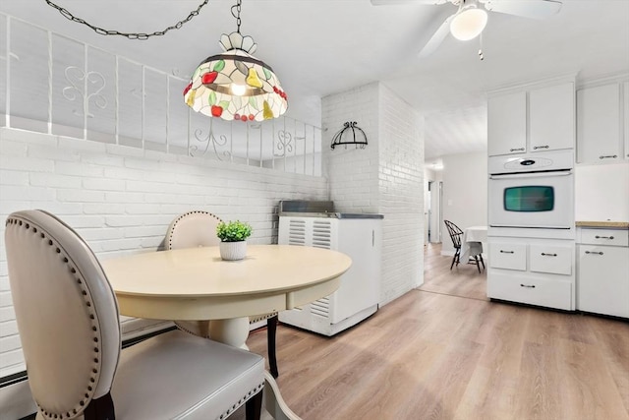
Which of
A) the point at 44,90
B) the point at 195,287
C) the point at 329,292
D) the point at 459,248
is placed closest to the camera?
the point at 195,287

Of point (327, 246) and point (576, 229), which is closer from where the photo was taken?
point (327, 246)

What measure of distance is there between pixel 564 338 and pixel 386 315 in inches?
53.6

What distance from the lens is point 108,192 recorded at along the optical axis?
176cm

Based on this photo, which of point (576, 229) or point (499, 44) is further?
point (576, 229)

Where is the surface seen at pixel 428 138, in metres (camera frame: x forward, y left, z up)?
(5.54, -2.11, 1.34)

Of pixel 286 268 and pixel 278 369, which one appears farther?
pixel 278 369

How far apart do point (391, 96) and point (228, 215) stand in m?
2.25

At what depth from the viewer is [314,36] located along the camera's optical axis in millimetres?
2318

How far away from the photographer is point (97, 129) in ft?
16.3

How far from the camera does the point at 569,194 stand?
2877mm

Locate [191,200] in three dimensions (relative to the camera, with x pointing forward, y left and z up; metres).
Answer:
(2.18, 0.90, 0.07)

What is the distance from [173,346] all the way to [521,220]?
11.2 feet

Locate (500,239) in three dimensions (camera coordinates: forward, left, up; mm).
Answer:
(3236, -2025, -321)

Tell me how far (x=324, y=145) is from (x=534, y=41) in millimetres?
2080

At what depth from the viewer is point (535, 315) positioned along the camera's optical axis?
286 centimetres

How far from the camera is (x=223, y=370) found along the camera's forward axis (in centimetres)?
94

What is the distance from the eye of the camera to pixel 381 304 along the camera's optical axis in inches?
122

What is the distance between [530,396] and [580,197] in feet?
8.99

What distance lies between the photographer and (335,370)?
1.84 metres

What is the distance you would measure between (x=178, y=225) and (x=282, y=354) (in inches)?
44.2

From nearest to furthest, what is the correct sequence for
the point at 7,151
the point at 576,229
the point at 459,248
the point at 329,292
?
the point at 329,292
the point at 7,151
the point at 576,229
the point at 459,248

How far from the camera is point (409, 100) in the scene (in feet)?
11.9
